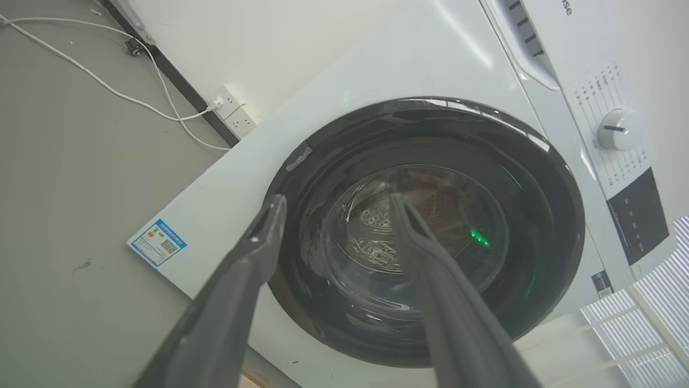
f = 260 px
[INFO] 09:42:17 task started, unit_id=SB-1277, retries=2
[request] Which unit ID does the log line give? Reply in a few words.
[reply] SB-1277
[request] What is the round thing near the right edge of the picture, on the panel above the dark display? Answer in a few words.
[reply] A control knob
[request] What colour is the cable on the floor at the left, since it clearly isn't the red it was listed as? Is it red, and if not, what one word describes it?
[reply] White
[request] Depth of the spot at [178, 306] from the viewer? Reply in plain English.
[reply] The camera is 56 centimetres from the spot at [178, 306].
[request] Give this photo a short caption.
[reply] Gripper facing a front-loading washing machine
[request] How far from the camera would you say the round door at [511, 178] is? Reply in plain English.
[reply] Estimated at 36 centimetres.
